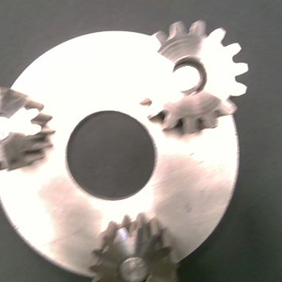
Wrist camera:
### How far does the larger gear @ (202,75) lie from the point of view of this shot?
14.0 cm

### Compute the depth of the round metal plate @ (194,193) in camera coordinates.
16.9 cm

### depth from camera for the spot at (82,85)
16.8 cm

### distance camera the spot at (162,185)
16.9 cm

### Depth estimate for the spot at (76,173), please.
17.5 cm

